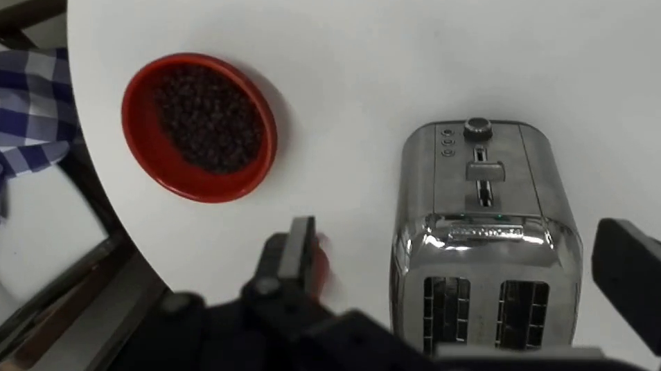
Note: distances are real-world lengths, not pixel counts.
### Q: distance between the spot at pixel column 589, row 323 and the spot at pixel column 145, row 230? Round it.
approx 24 in

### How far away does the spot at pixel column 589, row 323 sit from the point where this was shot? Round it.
25 in from the camera.

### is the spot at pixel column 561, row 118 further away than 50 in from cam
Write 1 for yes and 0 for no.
0

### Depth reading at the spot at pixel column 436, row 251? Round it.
16 in.

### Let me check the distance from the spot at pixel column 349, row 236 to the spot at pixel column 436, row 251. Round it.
They're about 10 in apart.

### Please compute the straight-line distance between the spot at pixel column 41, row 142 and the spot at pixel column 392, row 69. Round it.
That's roughly 27 in.

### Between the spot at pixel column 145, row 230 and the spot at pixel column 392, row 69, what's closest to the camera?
the spot at pixel column 392, row 69

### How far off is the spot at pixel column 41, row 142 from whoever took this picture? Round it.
36 in.

